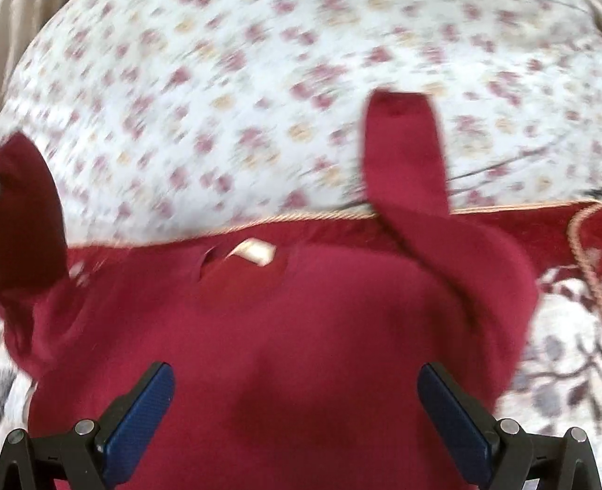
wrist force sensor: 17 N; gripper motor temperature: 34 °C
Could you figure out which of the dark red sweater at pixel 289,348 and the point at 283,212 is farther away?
point at 283,212
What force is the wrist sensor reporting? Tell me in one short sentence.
The wrist force sensor reads 17 N.
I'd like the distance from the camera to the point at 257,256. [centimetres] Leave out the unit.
28.6
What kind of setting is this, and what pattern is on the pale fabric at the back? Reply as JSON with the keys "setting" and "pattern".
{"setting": "a surface covered with patterned fabrics, like a bed or sofa", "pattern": "floral"}
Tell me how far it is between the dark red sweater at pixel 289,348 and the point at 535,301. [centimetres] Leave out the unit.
18.9
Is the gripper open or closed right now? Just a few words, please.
It is open.
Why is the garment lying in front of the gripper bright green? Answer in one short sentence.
The garment isn't green; it is dark red.
